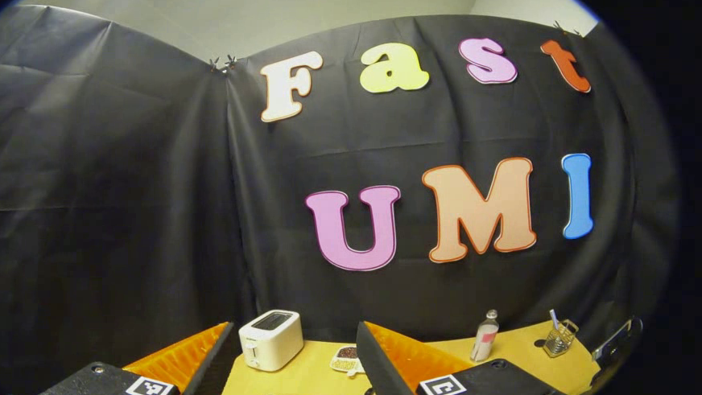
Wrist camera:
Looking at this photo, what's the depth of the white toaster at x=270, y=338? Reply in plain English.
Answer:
22.3 inches.
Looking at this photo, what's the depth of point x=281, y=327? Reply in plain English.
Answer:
24.3 inches.
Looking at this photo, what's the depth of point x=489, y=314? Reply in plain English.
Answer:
21.6 inches.
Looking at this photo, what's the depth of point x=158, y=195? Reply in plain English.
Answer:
21.8 inches.
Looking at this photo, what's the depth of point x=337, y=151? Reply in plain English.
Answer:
31.1 inches.
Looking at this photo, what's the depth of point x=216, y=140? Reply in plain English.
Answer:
32.7 inches.
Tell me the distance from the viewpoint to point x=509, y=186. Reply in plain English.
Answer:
Its depth is about 25.2 inches.
